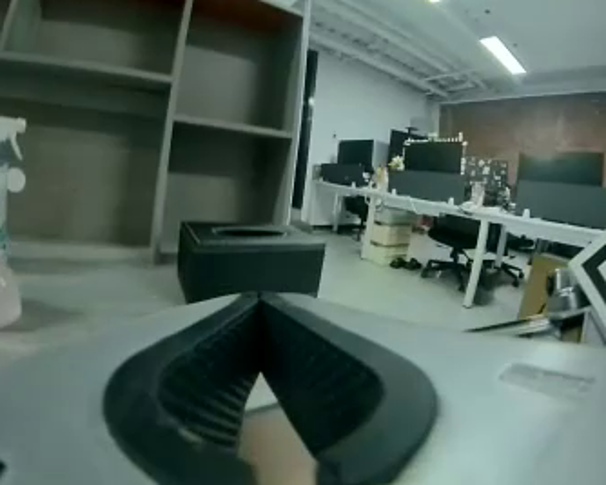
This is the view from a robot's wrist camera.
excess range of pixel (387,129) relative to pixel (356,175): 1.2 m
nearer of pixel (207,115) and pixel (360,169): pixel (207,115)
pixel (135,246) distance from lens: 0.5 m
